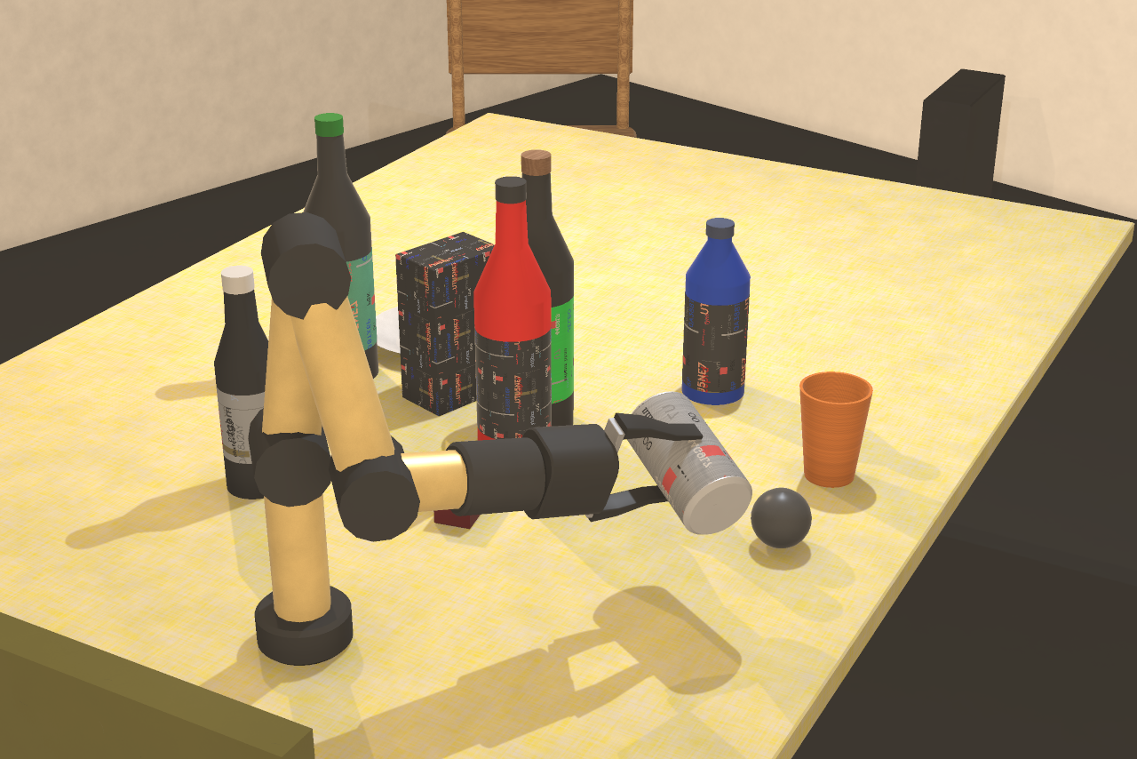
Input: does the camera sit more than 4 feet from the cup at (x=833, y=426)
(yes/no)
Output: Yes.
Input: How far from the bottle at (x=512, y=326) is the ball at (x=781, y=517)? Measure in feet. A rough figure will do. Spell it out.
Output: One foot.
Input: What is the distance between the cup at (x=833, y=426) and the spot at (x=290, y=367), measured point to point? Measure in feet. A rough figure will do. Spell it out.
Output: Two feet.
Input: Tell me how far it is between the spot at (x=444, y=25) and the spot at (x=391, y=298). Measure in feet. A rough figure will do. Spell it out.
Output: Eleven feet.
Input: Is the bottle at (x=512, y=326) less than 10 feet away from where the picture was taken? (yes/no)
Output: Yes.
